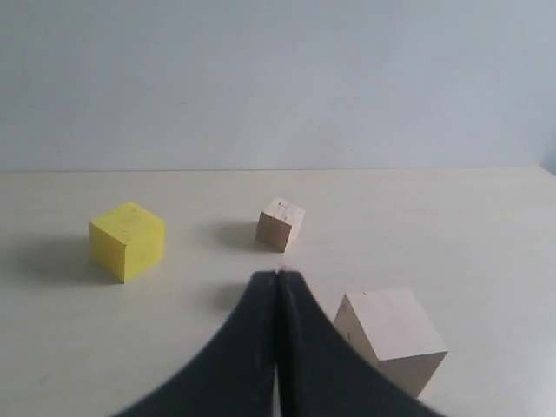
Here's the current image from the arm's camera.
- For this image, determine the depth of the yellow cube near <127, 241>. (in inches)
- ~18.7 inches
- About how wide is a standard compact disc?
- A standard compact disc is about 12 centimetres across.
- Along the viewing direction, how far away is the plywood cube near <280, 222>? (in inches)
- ~22.9 inches
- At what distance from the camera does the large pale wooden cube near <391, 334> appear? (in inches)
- ~16.2 inches
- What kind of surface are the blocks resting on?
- A flat, pale tabletop
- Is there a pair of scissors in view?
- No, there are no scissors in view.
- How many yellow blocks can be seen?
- There is one yellow block.
